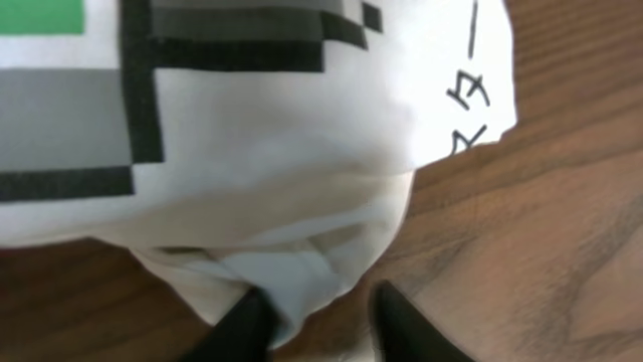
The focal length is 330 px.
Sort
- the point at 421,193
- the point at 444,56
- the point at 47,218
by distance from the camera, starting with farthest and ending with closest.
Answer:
the point at 421,193 > the point at 444,56 > the point at 47,218

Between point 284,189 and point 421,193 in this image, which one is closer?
point 284,189

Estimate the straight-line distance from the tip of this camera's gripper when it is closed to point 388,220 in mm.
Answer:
30

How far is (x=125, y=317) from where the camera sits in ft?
0.325

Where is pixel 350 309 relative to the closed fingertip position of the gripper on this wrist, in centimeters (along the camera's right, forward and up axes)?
(1.0, 1.2, -0.8)

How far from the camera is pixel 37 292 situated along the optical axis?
3.80 inches

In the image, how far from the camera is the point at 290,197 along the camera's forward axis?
0.079 m

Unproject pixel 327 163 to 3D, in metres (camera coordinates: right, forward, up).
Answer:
(0.001, 0.073, 0.004)

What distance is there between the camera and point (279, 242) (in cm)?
8.8

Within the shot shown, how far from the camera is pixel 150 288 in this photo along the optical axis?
0.100 meters

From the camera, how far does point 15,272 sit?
9.6cm

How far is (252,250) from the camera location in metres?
0.089

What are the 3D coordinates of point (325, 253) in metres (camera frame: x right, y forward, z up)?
(0.000, 0.093, -0.021)

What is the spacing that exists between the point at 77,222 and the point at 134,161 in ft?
0.054

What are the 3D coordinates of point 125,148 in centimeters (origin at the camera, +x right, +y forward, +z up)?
(-3.8, 6.1, 0.6)

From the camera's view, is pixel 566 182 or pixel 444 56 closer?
pixel 444 56

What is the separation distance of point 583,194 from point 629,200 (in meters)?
0.019

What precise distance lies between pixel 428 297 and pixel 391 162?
0.182ft

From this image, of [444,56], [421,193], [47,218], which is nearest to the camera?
[47,218]

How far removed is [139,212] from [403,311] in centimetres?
6.1

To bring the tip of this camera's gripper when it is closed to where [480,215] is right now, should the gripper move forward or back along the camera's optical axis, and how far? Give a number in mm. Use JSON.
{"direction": "forward", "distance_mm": 18}

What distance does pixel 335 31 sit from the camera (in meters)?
0.068

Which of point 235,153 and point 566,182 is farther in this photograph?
point 566,182

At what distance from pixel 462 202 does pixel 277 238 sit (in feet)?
0.217

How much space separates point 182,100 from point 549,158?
122mm

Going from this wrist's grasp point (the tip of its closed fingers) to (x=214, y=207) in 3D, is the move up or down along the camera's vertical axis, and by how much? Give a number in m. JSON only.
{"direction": "up", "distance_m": 0.028}

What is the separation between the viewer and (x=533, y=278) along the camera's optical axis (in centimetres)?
11.5
